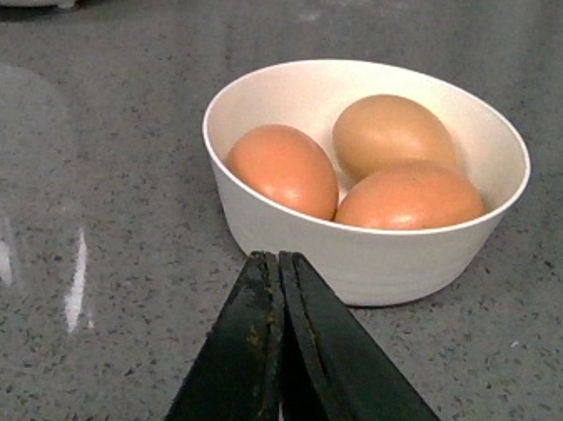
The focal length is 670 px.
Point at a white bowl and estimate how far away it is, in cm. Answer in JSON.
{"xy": [375, 268], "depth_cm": 21.3}
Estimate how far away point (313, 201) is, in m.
0.234
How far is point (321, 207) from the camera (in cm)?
23.5
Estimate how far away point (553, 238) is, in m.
0.272
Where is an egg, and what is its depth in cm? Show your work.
Location: (274, 159)
Edge pixels: (241, 138), (338, 197)
Apparent size = √((338 - 241)² + (197 - 138)²) = 114 px
True size ≈ 4.4 cm
Depth = focal length · true size / apparent size = 670 · 4.4 / 114 = 25.9 cm
